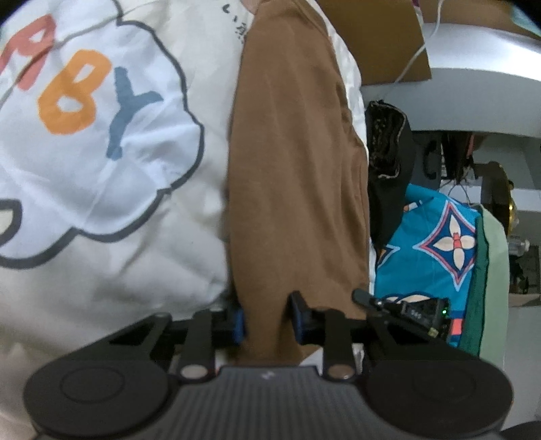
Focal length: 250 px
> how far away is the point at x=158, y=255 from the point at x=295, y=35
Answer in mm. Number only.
234
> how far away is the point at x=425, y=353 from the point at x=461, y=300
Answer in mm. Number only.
606
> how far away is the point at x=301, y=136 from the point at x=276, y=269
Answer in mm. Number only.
106
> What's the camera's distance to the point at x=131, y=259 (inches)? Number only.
3.4
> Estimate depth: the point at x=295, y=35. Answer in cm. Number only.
18.4
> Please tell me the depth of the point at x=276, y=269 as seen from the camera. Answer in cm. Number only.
15.1
